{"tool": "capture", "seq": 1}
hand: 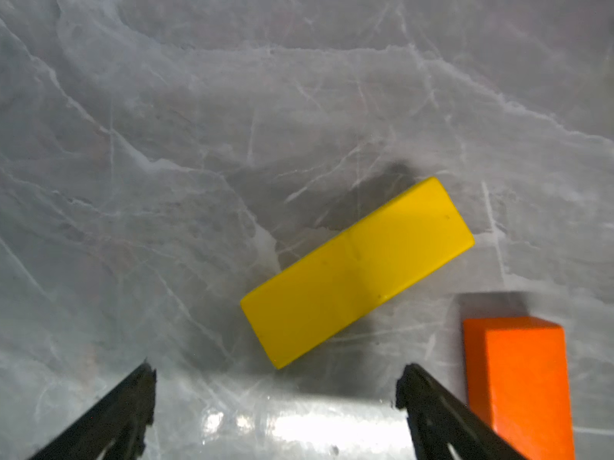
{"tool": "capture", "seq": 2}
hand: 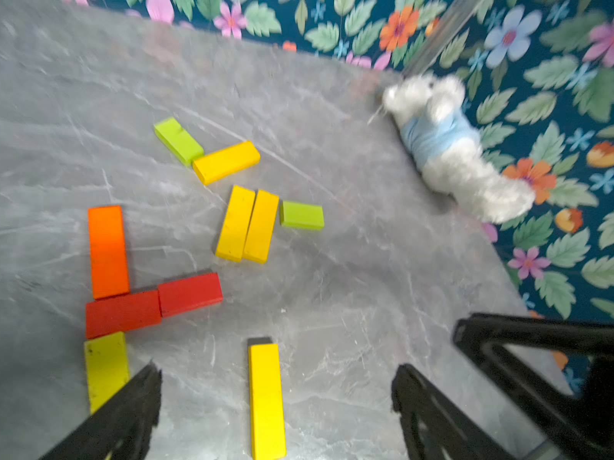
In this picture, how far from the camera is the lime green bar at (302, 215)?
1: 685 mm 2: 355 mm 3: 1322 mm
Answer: 2
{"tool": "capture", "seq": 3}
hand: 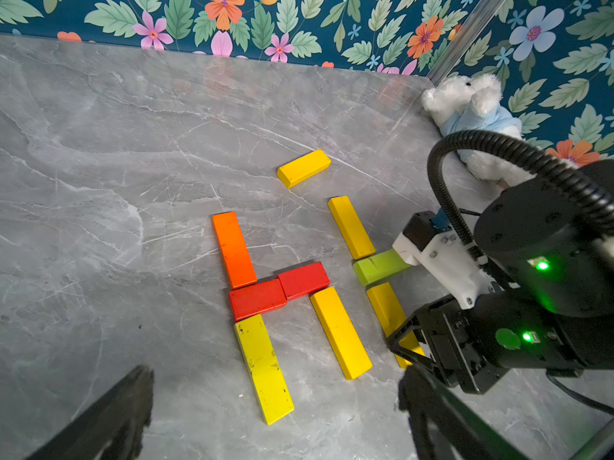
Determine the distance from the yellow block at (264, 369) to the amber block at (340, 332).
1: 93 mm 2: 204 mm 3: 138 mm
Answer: 1
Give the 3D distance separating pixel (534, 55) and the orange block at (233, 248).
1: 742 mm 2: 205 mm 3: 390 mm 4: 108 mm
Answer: 1
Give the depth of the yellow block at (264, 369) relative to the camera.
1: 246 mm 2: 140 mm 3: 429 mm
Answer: 1
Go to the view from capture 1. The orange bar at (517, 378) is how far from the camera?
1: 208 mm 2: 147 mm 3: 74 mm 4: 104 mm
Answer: 4
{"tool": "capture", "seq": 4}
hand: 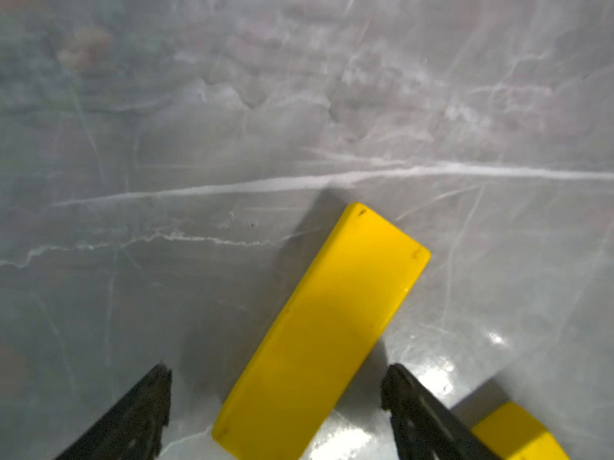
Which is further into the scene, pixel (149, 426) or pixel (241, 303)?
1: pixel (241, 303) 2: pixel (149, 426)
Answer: 1
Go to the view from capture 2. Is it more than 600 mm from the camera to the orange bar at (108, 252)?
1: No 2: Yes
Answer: 1
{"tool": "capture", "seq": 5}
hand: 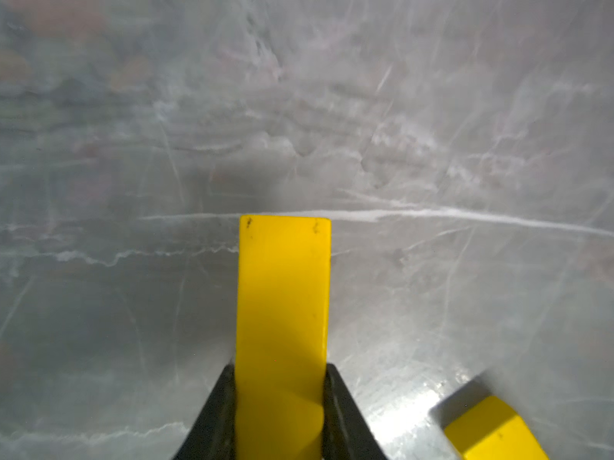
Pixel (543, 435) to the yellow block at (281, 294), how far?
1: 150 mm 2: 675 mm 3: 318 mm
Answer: 1
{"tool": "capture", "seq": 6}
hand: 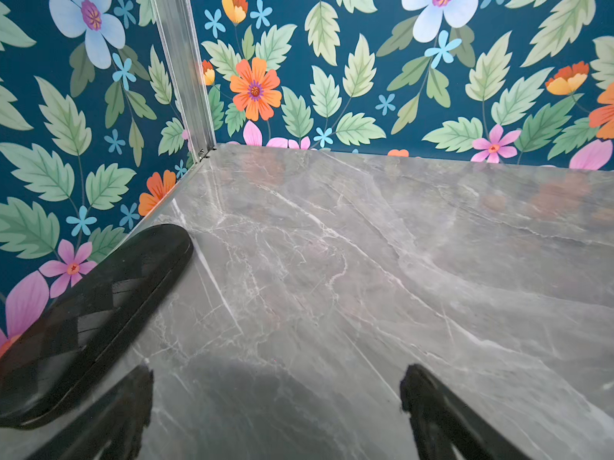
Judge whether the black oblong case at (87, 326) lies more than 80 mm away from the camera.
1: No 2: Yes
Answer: 2
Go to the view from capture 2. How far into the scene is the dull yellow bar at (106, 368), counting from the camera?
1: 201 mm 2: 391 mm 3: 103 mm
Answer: 1
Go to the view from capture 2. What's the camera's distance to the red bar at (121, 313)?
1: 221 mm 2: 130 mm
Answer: 1
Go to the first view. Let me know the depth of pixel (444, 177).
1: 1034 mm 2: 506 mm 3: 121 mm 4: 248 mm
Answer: 3
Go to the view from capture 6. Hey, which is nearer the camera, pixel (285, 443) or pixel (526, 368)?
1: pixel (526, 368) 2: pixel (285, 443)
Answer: 2
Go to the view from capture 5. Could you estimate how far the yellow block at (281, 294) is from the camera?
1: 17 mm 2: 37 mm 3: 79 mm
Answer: 3
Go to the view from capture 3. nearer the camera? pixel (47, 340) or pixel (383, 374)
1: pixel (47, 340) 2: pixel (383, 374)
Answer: 1
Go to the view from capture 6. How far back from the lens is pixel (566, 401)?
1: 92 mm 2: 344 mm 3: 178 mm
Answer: 3
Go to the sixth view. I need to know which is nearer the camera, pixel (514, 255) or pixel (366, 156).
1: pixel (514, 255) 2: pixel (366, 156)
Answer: 1
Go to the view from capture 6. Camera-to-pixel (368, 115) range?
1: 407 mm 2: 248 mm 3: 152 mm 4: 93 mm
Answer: 1
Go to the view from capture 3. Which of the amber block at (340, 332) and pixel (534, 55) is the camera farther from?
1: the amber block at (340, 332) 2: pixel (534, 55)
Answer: 2
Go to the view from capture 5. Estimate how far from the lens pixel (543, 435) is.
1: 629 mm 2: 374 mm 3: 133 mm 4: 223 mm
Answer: 3
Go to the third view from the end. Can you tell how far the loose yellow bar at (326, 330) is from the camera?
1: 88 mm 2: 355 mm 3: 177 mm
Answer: 1
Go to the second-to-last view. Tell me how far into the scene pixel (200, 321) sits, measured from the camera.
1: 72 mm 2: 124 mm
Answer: 2
